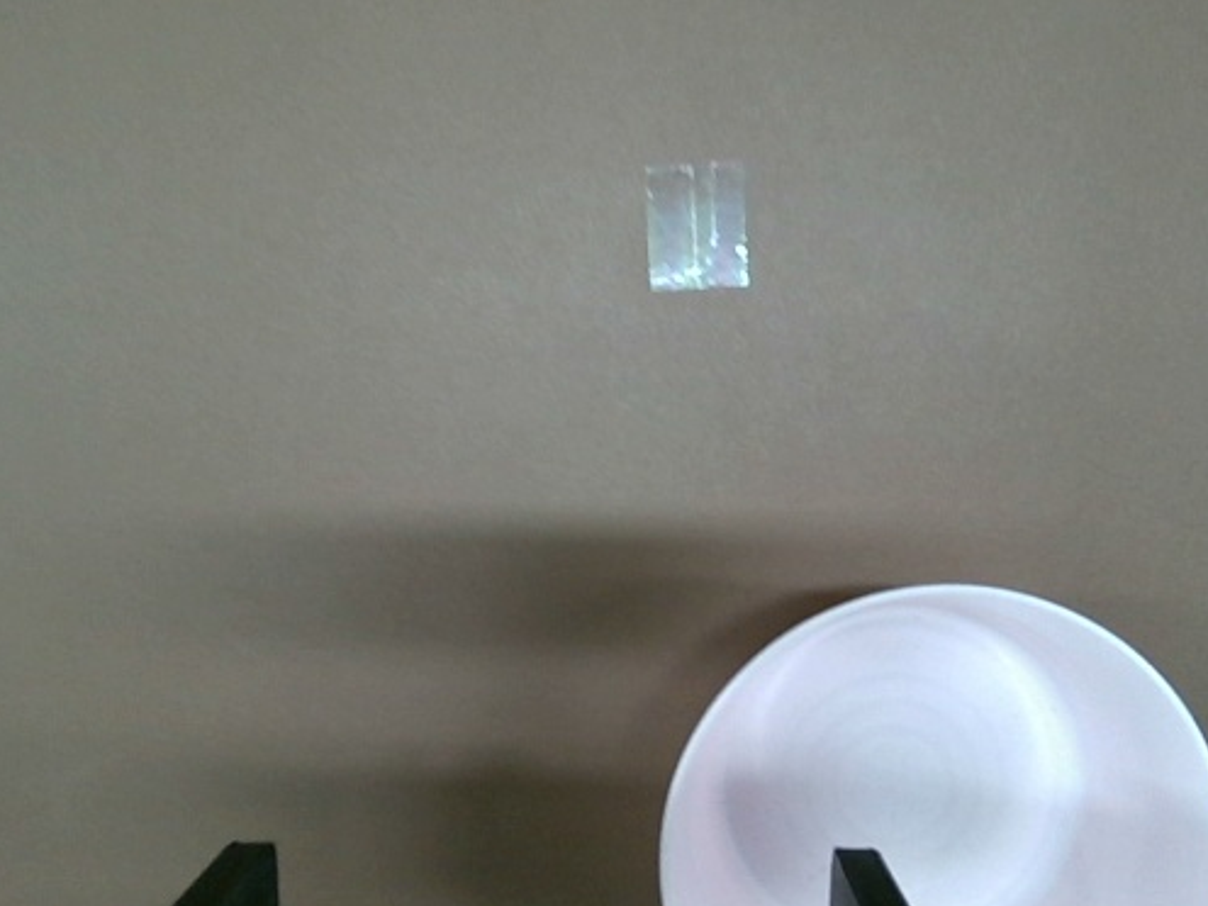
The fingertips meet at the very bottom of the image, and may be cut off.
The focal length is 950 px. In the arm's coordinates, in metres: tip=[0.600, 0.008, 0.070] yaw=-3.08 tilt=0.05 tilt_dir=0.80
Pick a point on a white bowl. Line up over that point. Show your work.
White bowl: at (968, 731)
Spot straight below the gripper: (587, 717)
Offset right in the image ≈ 0.095 m
Offset up in the image ≈ -0.004 m
Image right, in the arm's axes = (cos(yaw), sin(yaw)) = (cos(-3.08), sin(-3.08)) = (-0.998, -0.062)
Image up, in the arm's axes = (-sin(yaw), cos(yaw)) = (0.062, -0.998)
Move = offset right · image right + offset up · image up = 0.095 · (-0.998, -0.062) + (-0.004) · (0.062, -0.998) = (-0.095, -0.002) m
Goal = tip + move = (0.600, 0.008) + (-0.095, -0.002) = (0.505, 0.006) m
Length of the move = √((-0.095)² + (-0.002)²) = 0.095 m
Lined up already (within 0.02 m)? 0.095 ≥ 0.02, so no
